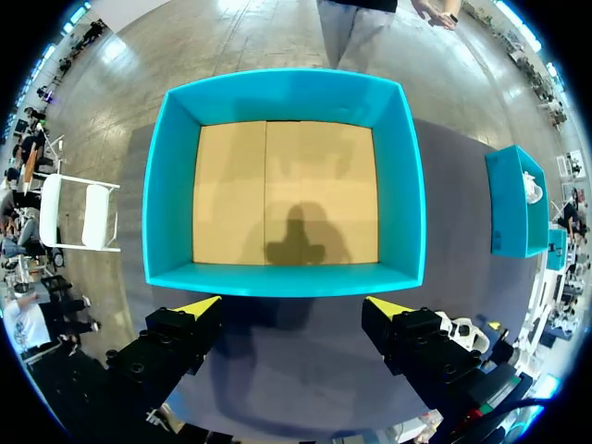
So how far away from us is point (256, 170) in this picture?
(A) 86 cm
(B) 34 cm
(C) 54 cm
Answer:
B
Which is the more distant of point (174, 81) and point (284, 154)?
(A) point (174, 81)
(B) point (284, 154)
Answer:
A
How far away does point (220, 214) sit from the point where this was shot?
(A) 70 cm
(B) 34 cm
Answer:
B
